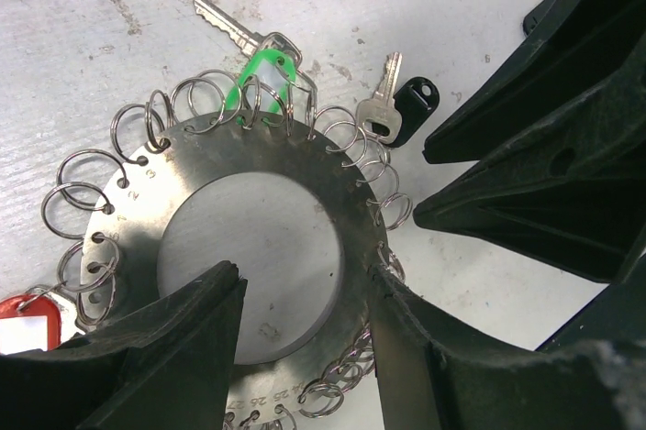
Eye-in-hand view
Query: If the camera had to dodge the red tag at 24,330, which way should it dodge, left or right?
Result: right
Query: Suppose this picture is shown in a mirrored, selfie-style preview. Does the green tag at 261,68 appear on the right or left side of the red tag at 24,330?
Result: left
